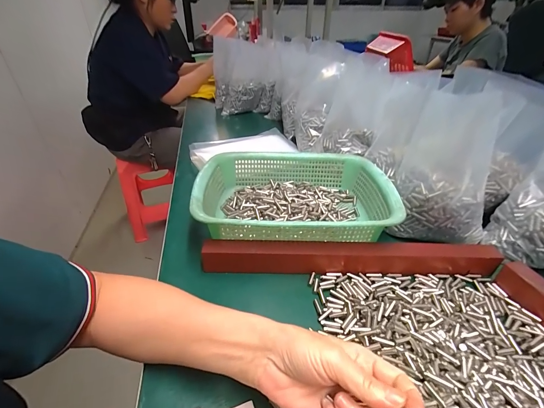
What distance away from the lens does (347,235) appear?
0.371 meters

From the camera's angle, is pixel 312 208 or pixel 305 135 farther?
pixel 305 135

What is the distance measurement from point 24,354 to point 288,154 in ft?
1.429

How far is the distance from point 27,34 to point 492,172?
135.4 centimetres

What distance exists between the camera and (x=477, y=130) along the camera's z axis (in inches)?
15.58

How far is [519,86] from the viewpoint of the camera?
42.9 centimetres

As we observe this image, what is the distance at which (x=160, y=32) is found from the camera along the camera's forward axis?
1.002 metres

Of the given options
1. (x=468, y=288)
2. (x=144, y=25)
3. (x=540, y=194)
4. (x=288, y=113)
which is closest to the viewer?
(x=468, y=288)

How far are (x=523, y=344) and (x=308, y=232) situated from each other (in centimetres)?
26.2

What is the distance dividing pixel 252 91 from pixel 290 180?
492mm

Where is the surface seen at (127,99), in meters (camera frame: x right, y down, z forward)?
(-0.547, -0.395, 1.038)

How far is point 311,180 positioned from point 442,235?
23.9cm

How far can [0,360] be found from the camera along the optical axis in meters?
0.185

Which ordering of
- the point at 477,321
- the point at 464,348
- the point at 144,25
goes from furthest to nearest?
1. the point at 144,25
2. the point at 477,321
3. the point at 464,348

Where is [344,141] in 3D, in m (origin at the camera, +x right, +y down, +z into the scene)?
(0.149, -0.129, 0.561)

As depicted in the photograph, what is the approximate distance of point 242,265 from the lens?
0.367 metres

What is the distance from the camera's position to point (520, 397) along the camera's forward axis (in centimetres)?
23.8

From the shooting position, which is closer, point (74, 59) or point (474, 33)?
point (74, 59)

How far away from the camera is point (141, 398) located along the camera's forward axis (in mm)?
245

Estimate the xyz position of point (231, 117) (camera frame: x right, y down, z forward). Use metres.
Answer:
(-0.138, -0.298, 0.940)

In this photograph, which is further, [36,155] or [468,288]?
[36,155]

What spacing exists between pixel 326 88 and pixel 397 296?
0.510 meters

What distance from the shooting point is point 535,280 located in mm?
334
